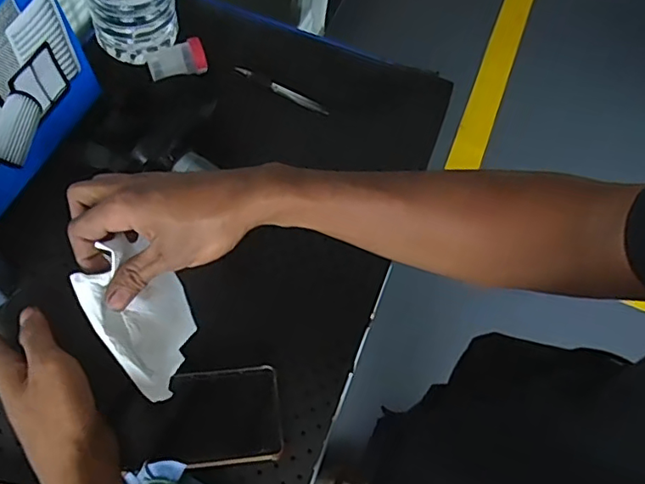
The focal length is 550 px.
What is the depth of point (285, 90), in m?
0.679
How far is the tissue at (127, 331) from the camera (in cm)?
45.2
